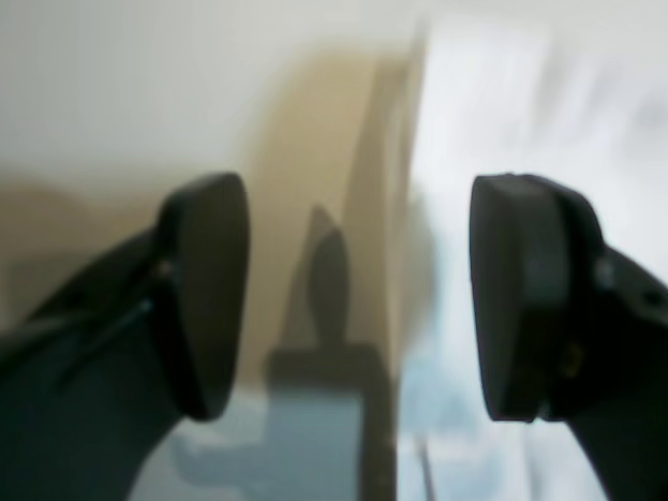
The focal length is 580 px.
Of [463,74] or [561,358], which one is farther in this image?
[463,74]

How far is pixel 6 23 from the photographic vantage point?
0.164 meters

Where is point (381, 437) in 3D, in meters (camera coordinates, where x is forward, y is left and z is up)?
(0.182, -0.015, -0.058)

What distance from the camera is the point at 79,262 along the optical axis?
179 mm

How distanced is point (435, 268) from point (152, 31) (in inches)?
4.00

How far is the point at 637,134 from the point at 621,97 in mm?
11

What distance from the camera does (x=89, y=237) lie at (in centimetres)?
17.7

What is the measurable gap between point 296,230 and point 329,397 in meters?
0.054

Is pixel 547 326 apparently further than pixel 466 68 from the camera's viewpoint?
No

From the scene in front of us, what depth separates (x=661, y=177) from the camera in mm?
153

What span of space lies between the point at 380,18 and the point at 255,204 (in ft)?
0.202

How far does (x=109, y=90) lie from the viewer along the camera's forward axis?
166mm

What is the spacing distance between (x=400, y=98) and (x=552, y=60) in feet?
0.136

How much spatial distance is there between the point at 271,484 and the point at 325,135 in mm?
113

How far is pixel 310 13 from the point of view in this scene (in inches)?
6.13

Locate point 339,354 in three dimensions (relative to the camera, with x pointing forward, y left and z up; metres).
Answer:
(0.178, -0.002, -0.032)

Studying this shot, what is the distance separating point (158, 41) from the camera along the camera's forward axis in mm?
162

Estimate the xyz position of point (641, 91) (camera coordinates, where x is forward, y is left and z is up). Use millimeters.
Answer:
(149, -82, 42)

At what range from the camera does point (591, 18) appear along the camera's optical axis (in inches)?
5.78

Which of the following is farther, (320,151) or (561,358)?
(320,151)

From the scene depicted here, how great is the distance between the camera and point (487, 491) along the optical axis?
0.174 m
